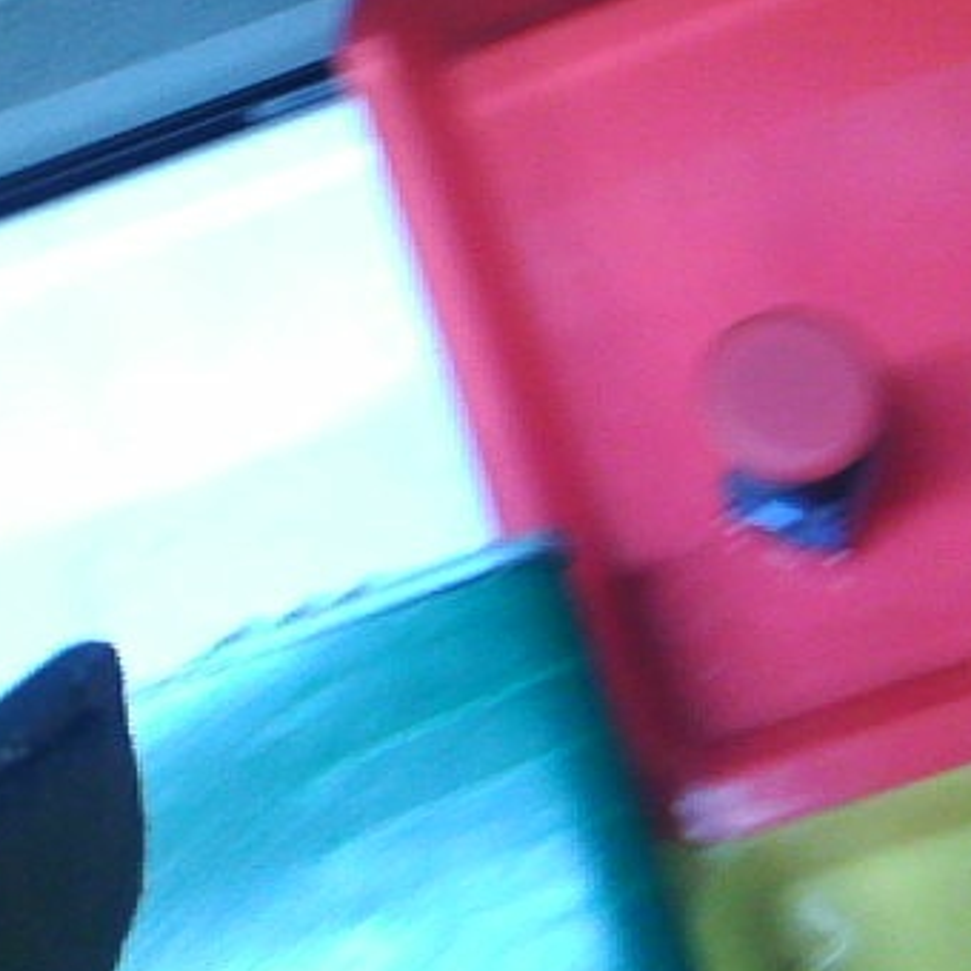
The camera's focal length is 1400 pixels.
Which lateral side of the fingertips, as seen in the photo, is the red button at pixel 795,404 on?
right
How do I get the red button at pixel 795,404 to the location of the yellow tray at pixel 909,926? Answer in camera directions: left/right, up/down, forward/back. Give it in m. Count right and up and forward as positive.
(+0.030, -0.118, +0.034)
